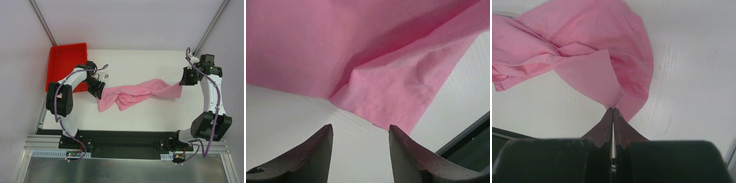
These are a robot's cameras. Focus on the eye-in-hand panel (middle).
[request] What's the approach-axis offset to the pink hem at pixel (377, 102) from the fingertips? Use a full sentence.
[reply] Measured along the approach axis, the fingertips are short of the pink hem at pixel (377, 102) by 52 millimetres.
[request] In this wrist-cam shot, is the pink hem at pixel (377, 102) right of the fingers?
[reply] yes
